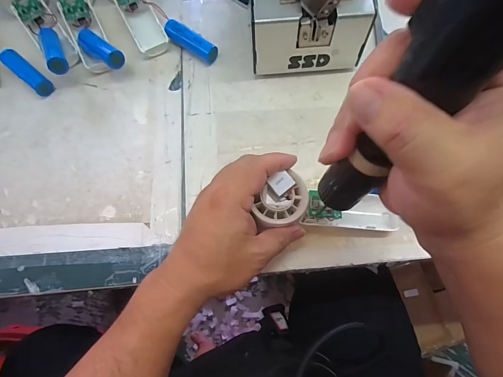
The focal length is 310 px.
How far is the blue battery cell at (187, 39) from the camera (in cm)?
38.9
